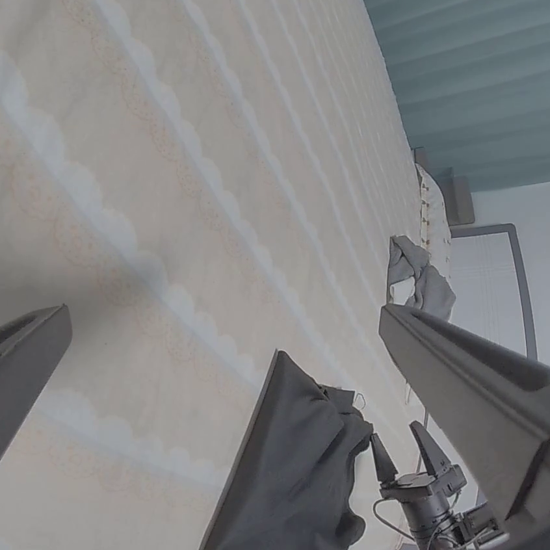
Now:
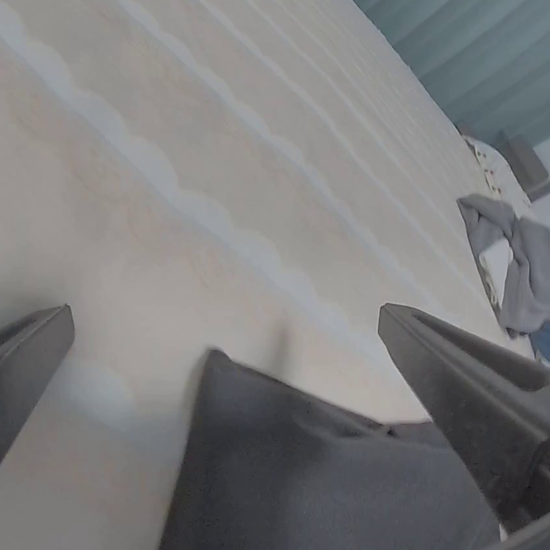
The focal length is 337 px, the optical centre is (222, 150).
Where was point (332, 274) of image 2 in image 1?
[314, 304]
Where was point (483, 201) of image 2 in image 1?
[408, 244]
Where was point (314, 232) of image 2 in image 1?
[312, 281]
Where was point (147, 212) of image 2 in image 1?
[263, 284]
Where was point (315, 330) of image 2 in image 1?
[303, 333]
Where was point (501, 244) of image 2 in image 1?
[409, 281]
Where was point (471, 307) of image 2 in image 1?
[373, 322]
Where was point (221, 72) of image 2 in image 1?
[293, 180]
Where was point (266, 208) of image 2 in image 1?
[298, 271]
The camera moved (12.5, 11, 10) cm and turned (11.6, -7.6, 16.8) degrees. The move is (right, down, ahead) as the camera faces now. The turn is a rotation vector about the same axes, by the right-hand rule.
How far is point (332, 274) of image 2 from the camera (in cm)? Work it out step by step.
Match in image 1: (314, 304)
Lens distortion: too large to triangulate
Depth by eye ≈ 16.7 cm
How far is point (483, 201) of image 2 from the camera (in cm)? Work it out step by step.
Match in image 1: (408, 244)
Lens distortion: too large to triangulate
Depth by eye ≈ 47.1 cm
